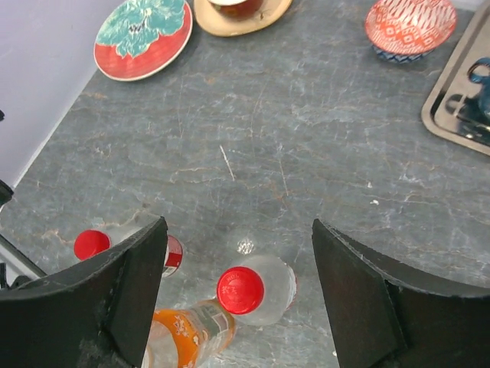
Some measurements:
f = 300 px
(1) With y measured downward from the top of the image, whose center has the lower y number, the red cap at 240,285 or the blue mug?
Solution: The blue mug
(2) Seen from the camera, does reaching the blue mug from its right put the hand between the red cap at 240,285 and the blue mug?
Solution: No
(3) If the aim is to nudge the red cap at 240,285 so it ends up nearer the blue mug, should the gripper contact the red cap at 240,285 on its left or right side from the camera's perspective?
Solution: Left
(4) Is the tray at 452,115 most distant from the right or left edge of the photo?
Solution: Left
(5) Suppose the image is mirrored top-to-bottom; is the blue mug then positioned higher in it than the red cap at 240,285?
Solution: No
